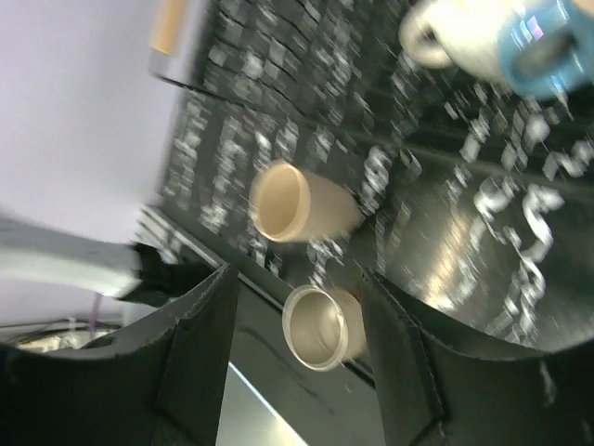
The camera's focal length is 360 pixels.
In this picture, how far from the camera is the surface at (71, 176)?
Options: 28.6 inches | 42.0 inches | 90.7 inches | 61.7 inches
28.6 inches
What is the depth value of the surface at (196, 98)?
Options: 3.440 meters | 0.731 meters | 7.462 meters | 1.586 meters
0.731 meters
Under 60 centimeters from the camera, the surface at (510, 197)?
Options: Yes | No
Yes
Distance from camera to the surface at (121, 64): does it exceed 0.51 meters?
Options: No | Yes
Yes
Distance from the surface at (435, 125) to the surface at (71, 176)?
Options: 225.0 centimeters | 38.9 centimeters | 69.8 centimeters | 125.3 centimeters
69.8 centimeters
